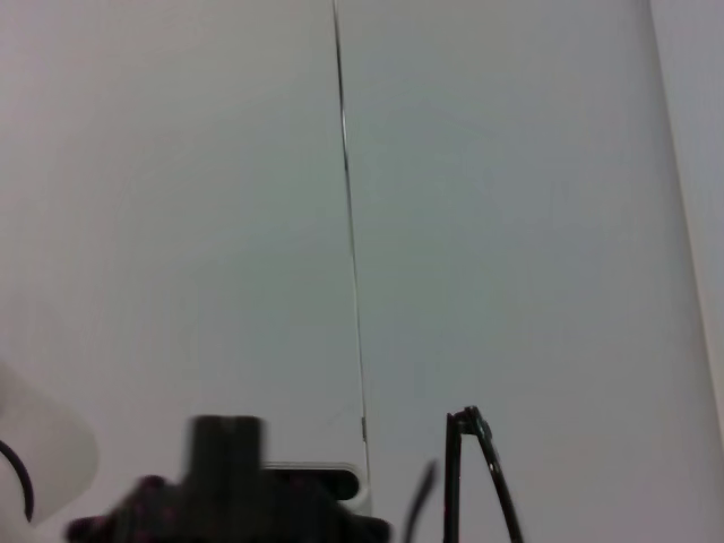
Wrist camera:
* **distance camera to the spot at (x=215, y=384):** 76 cm
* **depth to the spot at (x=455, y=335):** 79 cm
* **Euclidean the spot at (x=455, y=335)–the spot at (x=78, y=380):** 42 cm
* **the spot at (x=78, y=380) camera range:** 74 cm
